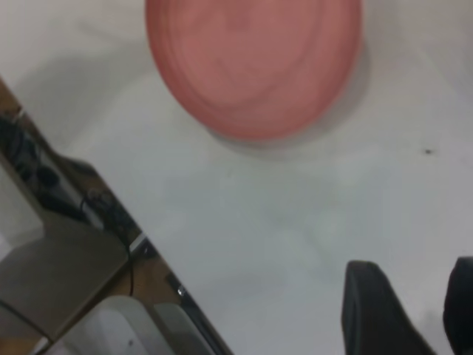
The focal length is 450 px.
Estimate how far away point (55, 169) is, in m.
1.62
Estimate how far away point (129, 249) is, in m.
1.43
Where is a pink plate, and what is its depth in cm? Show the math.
Pixel: (255, 68)
Opposite edges: (159, 69), (350, 69)
Apparent size = 350 - 159 = 191 px
Physical size ~ 19.1 cm
Distance = focal length * physical size / apparent size = 450 * 19.1 / 191 = 45.0 cm
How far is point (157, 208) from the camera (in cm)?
46.0
